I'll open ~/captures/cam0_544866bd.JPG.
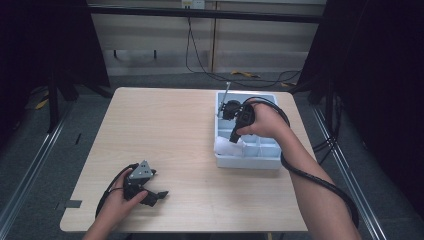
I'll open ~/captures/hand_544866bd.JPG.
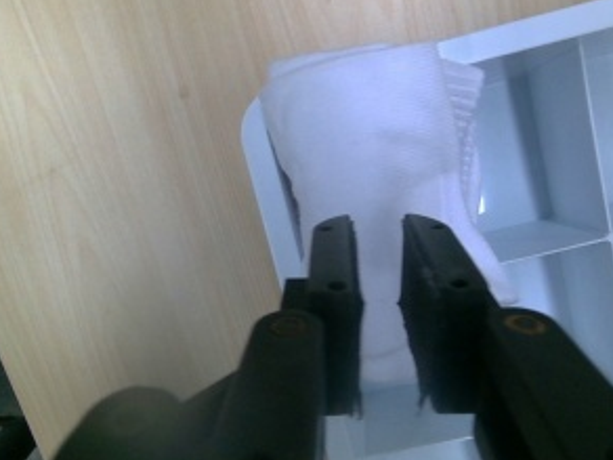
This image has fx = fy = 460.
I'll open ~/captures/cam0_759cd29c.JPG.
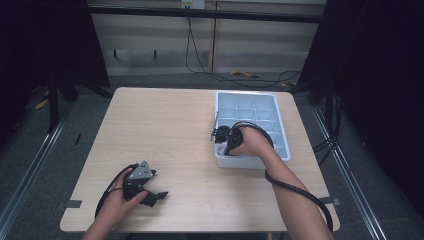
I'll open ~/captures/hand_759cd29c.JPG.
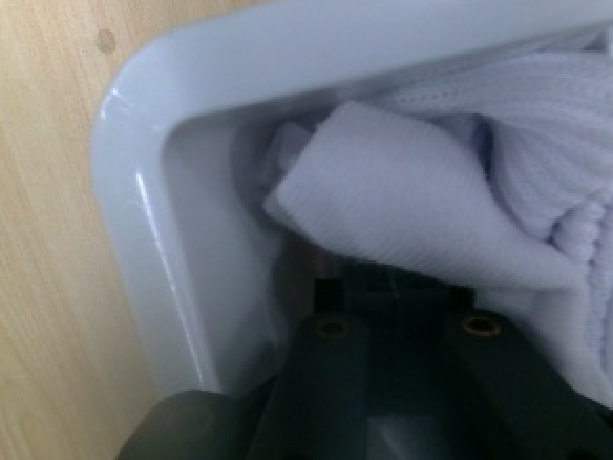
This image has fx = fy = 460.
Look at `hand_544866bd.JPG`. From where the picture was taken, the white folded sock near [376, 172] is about 132 mm away.
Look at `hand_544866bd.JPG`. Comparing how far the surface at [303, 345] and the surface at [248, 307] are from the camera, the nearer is the surface at [303, 345].
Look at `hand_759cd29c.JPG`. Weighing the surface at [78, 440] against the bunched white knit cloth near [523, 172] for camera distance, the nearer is the bunched white knit cloth near [523, 172].
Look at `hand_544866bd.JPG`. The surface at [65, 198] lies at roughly 249 mm from the camera.
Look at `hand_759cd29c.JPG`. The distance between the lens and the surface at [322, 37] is 43 mm.
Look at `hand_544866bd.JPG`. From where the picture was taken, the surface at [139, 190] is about 244 mm away.
